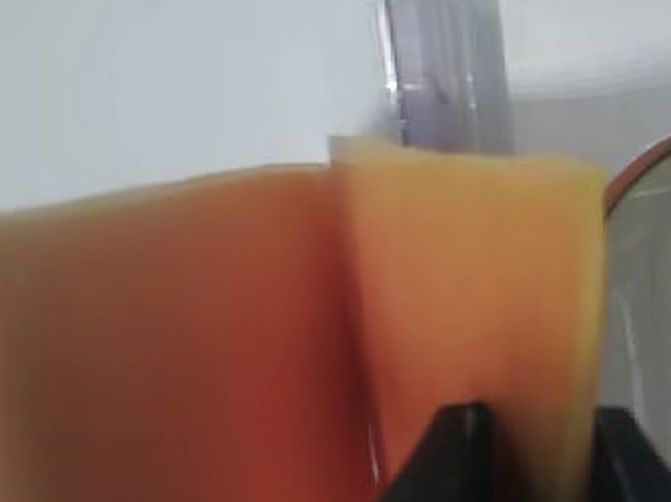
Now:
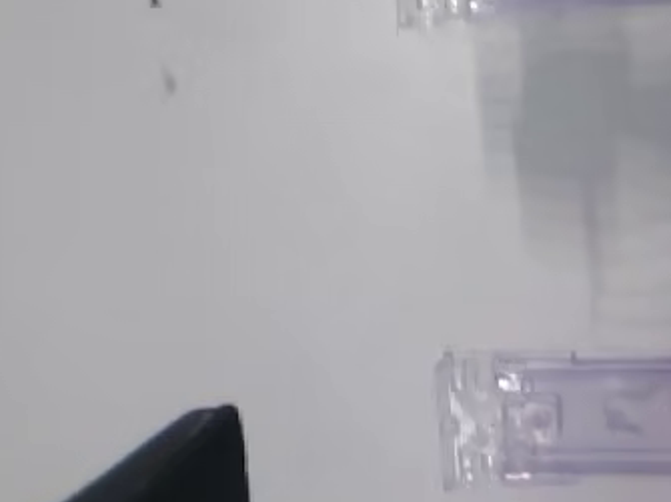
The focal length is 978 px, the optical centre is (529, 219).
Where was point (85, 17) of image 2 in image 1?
out of view
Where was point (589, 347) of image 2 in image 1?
out of view
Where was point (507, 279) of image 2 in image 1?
out of view
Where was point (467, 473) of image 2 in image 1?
out of view
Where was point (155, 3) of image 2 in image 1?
out of view
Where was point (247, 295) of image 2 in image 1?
out of view
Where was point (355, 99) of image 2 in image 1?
out of view
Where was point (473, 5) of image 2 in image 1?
out of view
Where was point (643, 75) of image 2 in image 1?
out of view
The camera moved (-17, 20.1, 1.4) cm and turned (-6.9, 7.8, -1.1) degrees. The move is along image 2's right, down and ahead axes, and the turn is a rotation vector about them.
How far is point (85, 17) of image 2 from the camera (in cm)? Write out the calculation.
In image 1: out of view, so can't triangulate
Estimated depth ≈ 24.6 cm
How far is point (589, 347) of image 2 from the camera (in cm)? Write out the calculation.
In image 1: out of view, so can't triangulate
Estimated depth ≈ 26.0 cm
